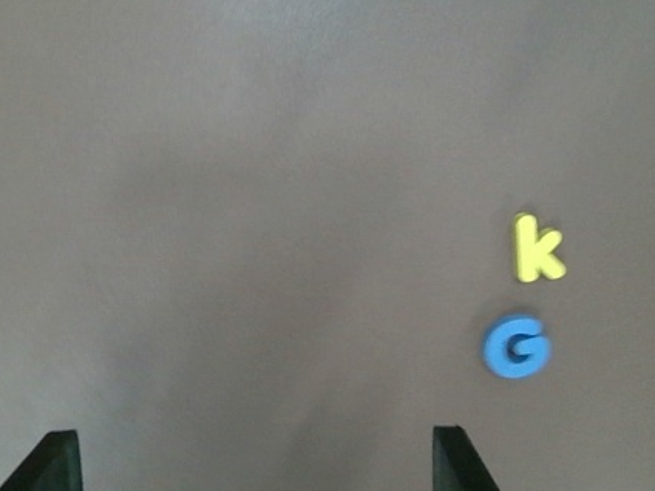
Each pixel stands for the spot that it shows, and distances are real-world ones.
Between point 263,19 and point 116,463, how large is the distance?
235 millimetres

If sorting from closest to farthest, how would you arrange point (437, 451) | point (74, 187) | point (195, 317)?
point (437, 451) → point (74, 187) → point (195, 317)

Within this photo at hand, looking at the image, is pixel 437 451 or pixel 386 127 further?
pixel 386 127

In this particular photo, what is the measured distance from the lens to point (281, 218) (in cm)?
29.2

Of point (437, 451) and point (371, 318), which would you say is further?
point (371, 318)

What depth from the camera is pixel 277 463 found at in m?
0.32

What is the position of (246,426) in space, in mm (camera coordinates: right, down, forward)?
(-42, 94, 313)

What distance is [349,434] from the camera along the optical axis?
322mm

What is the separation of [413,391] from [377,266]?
0.235 feet

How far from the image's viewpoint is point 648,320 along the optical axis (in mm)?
329

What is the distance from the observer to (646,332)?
1.085ft

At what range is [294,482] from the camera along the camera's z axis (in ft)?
1.06

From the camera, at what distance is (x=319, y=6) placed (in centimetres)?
27.2

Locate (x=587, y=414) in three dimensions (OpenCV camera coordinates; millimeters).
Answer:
(142, 93, 338)

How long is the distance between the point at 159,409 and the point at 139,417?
0.01m

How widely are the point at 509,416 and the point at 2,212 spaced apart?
279 mm

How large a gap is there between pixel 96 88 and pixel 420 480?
0.860 ft

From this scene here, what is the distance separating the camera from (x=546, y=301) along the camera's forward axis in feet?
1.05

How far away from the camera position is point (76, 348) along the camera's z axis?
29.2cm

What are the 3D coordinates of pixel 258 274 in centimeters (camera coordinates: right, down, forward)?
(-3.4, 1.4, 29.6)

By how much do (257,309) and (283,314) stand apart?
13 mm

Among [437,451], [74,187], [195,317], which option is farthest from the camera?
[195,317]

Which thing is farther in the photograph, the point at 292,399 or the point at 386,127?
the point at 292,399
